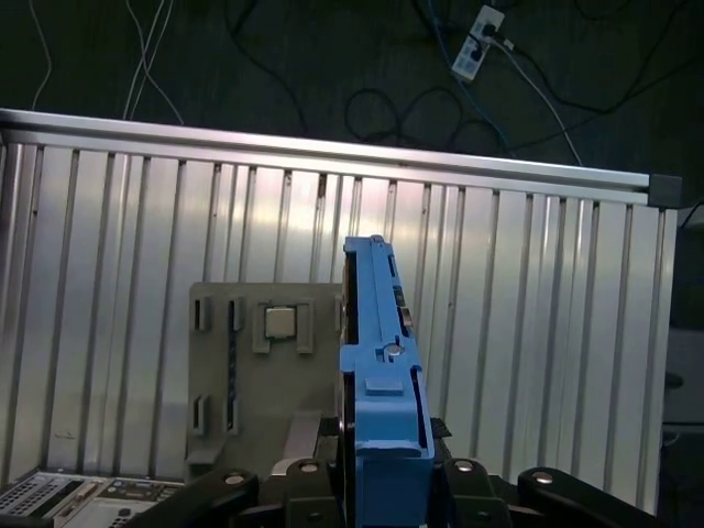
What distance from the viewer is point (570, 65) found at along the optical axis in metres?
1.378

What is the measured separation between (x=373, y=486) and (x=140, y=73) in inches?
60.52

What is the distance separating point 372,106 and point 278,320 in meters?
1.052

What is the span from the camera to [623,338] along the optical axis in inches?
19.83

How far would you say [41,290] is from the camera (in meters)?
0.483

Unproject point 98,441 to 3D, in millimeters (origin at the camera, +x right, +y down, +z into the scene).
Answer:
(-280, 191, 480)

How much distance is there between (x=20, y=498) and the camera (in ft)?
1.345

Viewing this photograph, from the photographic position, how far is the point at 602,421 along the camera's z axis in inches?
19.67

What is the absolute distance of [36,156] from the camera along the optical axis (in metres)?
0.488

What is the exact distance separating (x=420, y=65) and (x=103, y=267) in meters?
1.187

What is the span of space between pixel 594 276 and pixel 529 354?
0.120 m

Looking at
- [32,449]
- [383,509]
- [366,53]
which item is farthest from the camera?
[366,53]

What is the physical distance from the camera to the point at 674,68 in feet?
4.571

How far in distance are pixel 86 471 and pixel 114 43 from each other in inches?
52.83

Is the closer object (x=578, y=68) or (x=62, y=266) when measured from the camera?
(x=62, y=266)

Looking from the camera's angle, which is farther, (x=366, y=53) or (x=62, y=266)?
(x=366, y=53)

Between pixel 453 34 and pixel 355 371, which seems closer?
pixel 355 371

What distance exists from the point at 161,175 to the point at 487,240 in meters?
0.380

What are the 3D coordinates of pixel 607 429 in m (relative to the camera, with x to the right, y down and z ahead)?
(0.298, 0.184, 0.500)

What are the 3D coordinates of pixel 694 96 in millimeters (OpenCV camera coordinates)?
(1113, -563, 1393)

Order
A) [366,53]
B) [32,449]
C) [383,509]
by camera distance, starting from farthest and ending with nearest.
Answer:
[366,53] > [32,449] > [383,509]

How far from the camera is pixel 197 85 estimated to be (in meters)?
1.337

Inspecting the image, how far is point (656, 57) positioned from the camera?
4.565 ft
